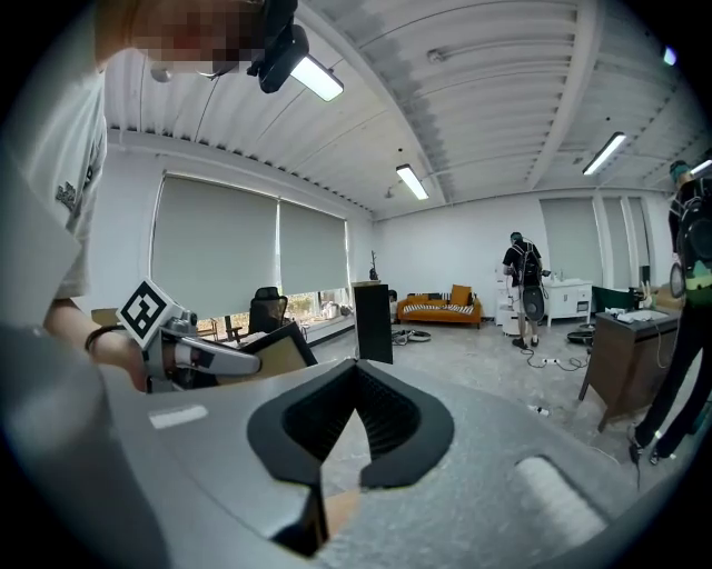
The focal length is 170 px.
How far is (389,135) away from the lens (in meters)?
1.670

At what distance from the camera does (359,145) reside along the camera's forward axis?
6.097 ft

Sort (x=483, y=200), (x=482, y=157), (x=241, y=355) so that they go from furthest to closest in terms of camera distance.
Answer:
(x=483, y=200) > (x=482, y=157) > (x=241, y=355)

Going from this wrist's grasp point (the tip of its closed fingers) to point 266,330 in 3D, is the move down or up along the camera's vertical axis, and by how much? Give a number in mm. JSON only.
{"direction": "down", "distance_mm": 614}

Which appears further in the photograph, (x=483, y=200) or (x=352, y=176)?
(x=483, y=200)

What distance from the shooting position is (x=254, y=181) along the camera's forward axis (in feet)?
6.716

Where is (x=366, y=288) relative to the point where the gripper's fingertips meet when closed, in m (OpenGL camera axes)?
(0.123, -0.045, -1.733)

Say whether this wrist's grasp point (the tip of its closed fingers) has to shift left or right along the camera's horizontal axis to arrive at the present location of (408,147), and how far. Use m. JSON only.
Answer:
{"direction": "right", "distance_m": 0.717}

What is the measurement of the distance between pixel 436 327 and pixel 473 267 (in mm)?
1527

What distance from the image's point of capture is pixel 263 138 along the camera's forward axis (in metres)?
1.518

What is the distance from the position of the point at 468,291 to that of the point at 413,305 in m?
1.244

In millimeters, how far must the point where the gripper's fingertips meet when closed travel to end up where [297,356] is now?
150

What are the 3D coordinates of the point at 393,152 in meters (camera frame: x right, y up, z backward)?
(0.521, 1.775, -2.010)

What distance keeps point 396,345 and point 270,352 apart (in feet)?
8.603

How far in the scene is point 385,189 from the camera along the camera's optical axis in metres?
3.105

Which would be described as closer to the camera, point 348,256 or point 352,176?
point 352,176

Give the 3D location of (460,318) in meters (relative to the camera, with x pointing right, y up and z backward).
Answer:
(1.967, -0.739, -2.858)

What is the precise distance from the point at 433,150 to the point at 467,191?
1.730m

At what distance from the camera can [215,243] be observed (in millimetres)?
1801

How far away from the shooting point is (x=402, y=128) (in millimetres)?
1393

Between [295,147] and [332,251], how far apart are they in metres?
2.064

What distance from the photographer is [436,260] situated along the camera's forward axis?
3676mm

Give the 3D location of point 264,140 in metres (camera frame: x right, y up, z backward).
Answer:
(-1.119, 1.698, -1.560)

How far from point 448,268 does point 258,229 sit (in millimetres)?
3805

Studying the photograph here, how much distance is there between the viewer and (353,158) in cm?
213.7

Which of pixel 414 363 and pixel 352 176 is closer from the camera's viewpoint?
pixel 414 363

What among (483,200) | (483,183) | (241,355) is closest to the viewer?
(241,355)
